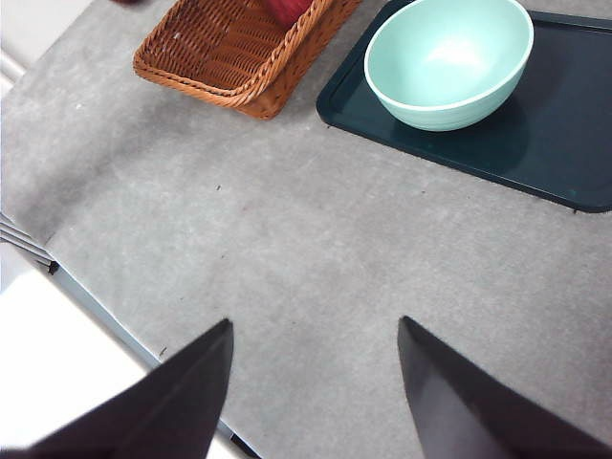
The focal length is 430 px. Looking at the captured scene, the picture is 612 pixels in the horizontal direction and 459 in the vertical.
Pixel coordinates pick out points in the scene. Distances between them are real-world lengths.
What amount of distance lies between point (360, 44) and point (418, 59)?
0.283 ft

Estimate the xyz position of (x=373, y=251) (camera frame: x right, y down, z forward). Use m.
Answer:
(0.046, 0.018, 0.332)

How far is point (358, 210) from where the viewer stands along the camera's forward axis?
353 millimetres

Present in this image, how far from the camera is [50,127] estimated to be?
1.915 ft

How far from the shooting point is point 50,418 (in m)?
0.372

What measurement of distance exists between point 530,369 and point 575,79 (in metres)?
0.224

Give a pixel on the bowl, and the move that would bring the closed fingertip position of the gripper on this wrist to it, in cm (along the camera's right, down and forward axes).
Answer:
(448,59), offset (11.5, -17.5, 24.9)

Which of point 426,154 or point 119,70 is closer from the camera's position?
point 426,154

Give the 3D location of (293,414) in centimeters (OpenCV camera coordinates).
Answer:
(-1.4, 12.9, 29.9)

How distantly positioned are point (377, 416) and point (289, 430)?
62 millimetres

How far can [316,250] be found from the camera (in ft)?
1.149

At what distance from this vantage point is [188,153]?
0.461 meters

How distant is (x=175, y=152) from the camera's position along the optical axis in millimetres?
469

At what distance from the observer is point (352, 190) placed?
364 millimetres

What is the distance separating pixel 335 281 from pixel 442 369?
243 mm

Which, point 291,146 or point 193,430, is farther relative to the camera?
point 291,146

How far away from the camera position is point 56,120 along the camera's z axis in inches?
23.05

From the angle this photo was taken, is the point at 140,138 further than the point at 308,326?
Yes
